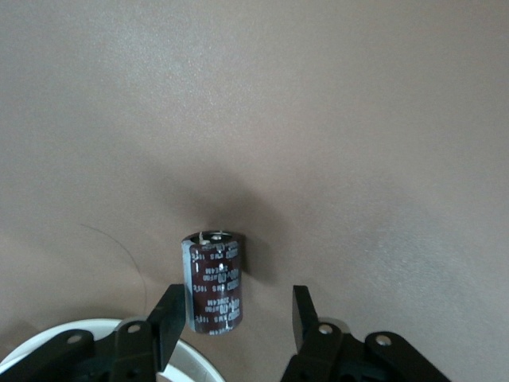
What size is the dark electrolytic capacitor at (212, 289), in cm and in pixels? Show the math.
True size ≈ 5.1 cm
Edges: (212, 231), (212, 334)
Apparent size = 334 - 231 = 103 px
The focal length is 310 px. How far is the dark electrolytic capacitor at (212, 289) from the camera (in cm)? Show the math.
Depth = focal length × true size / apparent size = 310 × 5.1 / 103 = 15.3 cm
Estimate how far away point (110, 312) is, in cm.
18.1
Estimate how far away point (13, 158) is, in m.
0.17
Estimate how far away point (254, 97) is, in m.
0.16
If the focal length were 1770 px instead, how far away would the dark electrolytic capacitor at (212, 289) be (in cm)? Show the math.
Depth = focal length × true size / apparent size = 1770 × 5.1 / 103 = 87.6 cm
